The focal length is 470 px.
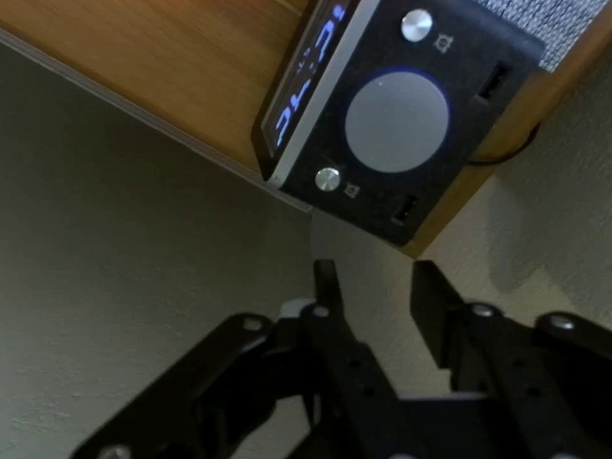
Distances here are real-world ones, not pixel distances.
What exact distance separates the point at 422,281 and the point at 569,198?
20.8cm

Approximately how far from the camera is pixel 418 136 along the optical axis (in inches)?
7.20

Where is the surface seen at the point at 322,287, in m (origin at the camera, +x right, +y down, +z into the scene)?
(0.005, 0.018, 0.144)

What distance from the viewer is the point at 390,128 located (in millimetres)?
182

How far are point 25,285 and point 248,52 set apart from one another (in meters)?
0.306

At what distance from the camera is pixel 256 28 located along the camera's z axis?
0.748ft

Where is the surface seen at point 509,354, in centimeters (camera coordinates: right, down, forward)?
(4.3, 2.7, 10.2)

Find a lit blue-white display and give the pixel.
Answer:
[305,83]

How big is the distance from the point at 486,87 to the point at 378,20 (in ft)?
0.160

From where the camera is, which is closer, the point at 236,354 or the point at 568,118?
the point at 236,354

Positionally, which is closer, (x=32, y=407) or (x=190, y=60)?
(x=190, y=60)

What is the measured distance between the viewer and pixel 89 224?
0.494 meters

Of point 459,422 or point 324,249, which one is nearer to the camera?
point 459,422

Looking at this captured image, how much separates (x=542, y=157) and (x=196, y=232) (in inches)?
15.77

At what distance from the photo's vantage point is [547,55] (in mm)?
229

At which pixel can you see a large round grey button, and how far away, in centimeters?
(396,120), 18.0 centimeters

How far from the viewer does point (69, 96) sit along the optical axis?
64.5 centimetres

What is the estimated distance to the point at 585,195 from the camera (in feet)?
0.996

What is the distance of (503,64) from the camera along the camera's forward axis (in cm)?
17.4

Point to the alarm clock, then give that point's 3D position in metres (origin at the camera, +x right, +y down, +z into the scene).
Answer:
(457,66), at (0.055, -0.060, 0.173)
